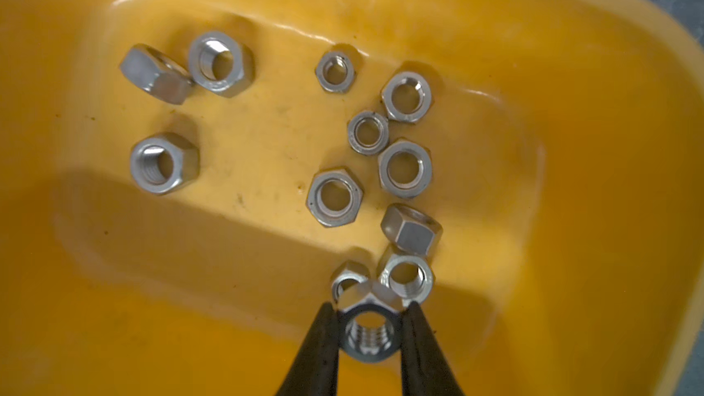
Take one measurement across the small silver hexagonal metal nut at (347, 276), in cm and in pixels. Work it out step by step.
Real span: about 1.9 cm
Endpoints: (330, 288), (364, 265)
Apparent span = sqrt((364 - 330)^2 + (288 - 265)^2) = 41 px
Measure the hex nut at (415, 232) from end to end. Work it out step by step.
Real span: about 2.5 cm
Endpoints: (383, 217), (435, 242)
Apparent span = sqrt((435 - 383)^2 + (242 - 217)^2) = 58 px
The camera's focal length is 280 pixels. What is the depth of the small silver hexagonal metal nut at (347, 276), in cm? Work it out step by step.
Distance = focal length * real span / apparent span = 280 * 1.9 / 41 = 13.0 cm
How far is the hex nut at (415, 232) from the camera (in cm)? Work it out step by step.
Distance = focal length * real span / apparent span = 280 * 2.5 / 58 = 12.1 cm
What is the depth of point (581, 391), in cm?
9.4
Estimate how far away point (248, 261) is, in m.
0.14
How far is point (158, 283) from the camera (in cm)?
13.8
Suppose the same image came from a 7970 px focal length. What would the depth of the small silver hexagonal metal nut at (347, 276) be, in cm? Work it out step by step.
Distance = focal length * real span / apparent span = 7970 * 1.9 / 41 = 369.3 cm
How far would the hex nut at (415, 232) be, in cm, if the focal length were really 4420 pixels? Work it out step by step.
Distance = focal length * real span / apparent span = 4420 * 2.5 / 58 = 190.5 cm
